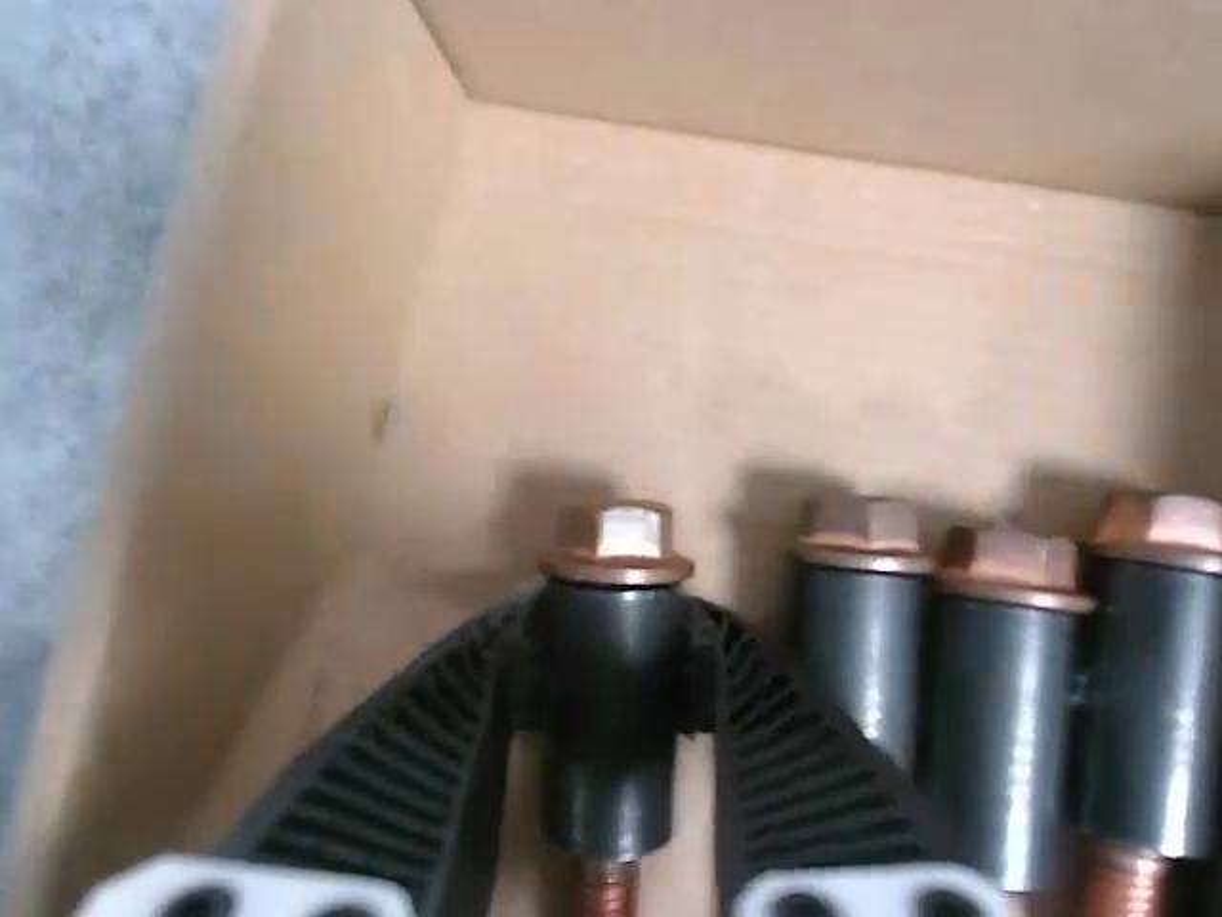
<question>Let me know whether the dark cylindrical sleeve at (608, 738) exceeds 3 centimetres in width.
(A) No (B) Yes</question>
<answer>A</answer>
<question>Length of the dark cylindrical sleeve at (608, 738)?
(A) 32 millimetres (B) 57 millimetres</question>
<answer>A</answer>
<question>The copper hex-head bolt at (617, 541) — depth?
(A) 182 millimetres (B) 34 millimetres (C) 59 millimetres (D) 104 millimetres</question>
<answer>D</answer>
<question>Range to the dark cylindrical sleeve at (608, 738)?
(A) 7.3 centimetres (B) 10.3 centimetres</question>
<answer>B</answer>
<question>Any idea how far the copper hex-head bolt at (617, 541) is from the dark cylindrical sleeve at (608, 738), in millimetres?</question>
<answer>23 millimetres</answer>
